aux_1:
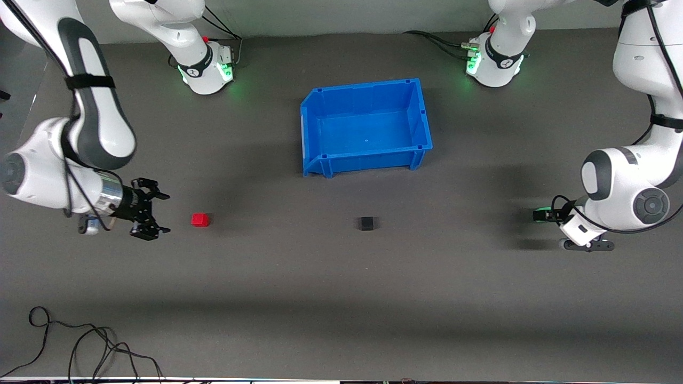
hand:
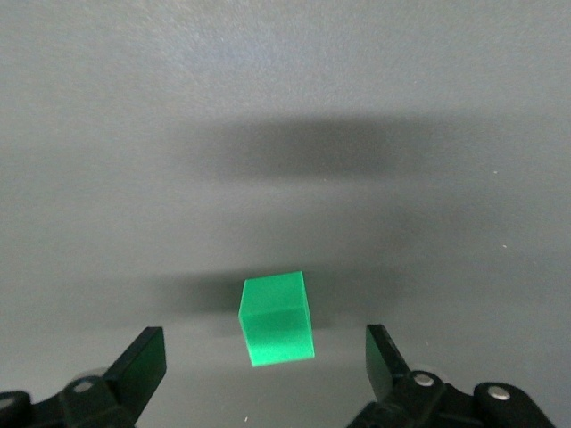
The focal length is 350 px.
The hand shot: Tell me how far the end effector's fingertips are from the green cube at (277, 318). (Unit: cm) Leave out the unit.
1.7
